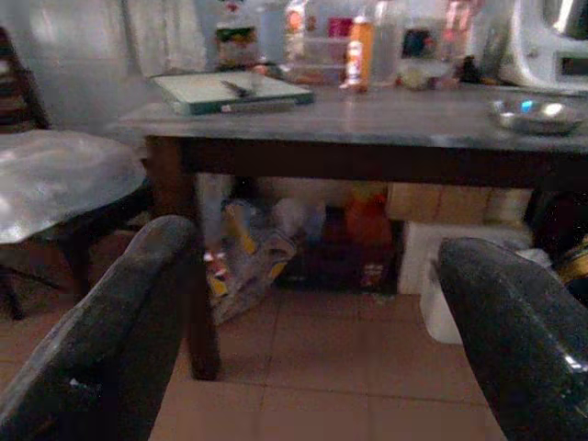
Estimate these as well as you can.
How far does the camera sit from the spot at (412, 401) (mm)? About 931 mm.
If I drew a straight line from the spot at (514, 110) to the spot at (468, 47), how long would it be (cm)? About 47.4 cm.
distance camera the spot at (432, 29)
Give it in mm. About 1025 mm.
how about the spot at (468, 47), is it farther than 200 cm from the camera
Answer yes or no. No.
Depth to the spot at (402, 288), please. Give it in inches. About 49.3 in.
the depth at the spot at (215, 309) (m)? About 1.115 m.
